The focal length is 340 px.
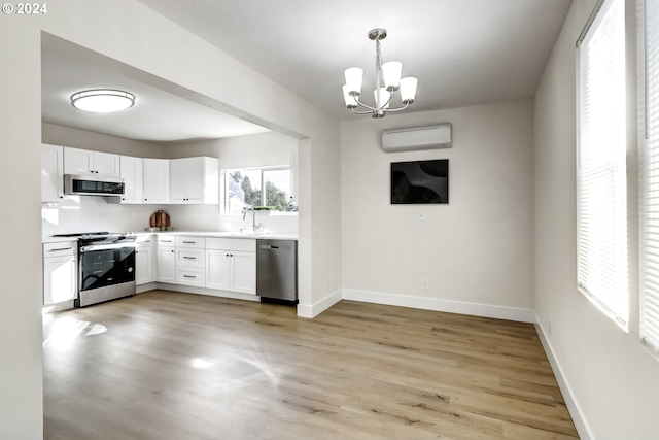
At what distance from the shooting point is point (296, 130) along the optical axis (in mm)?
3783

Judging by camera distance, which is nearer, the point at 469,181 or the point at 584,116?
the point at 584,116

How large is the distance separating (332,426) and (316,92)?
3.11m

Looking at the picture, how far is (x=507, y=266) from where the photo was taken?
4039 mm

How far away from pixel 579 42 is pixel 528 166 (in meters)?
2.20

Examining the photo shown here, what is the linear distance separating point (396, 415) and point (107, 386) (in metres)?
2.14

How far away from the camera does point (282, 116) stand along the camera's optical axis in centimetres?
352

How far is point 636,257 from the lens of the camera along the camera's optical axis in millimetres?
1236

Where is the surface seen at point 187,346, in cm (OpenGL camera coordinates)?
(-138, -123, -328)

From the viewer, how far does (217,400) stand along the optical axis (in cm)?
234

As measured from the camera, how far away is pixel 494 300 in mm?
4105

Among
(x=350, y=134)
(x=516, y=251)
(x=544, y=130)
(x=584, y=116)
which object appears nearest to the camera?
(x=584, y=116)

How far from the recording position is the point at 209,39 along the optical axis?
8.32 feet

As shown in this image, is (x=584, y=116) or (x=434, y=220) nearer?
(x=584, y=116)

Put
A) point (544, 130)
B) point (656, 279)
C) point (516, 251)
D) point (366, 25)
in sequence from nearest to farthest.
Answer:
1. point (656, 279)
2. point (366, 25)
3. point (544, 130)
4. point (516, 251)

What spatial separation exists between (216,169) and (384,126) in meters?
3.06

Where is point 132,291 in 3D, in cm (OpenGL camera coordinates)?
(-310, -112, -529)

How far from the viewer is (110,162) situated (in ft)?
17.3

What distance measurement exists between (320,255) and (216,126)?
98.7 inches

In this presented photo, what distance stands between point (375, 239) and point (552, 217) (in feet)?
7.60

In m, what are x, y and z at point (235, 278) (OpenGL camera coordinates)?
(-1.42, -0.88, -5.06)

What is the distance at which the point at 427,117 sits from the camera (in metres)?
4.39

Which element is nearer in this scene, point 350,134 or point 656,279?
point 656,279
